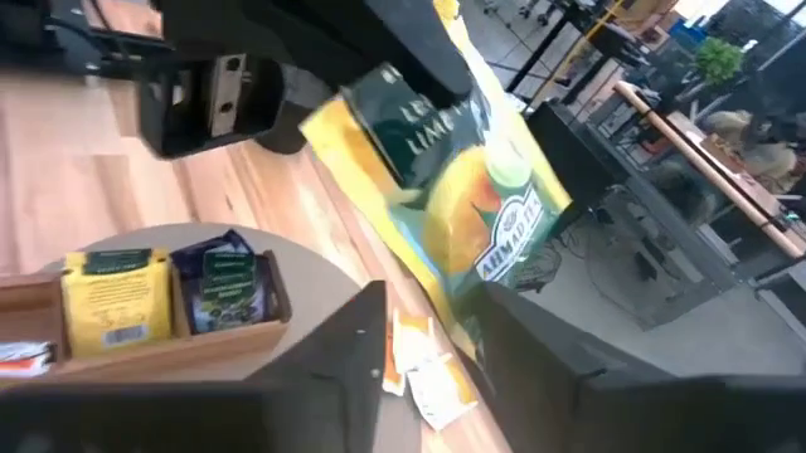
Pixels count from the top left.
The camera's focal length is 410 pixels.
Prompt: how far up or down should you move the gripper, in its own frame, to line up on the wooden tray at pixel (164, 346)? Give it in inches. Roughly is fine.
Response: The gripper should go 5in down.

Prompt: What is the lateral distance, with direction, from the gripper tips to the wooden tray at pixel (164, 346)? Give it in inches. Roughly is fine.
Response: It's 7in left.

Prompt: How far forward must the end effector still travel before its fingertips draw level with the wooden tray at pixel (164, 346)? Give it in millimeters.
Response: Looks like 160mm.

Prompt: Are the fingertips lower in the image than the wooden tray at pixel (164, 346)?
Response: No.

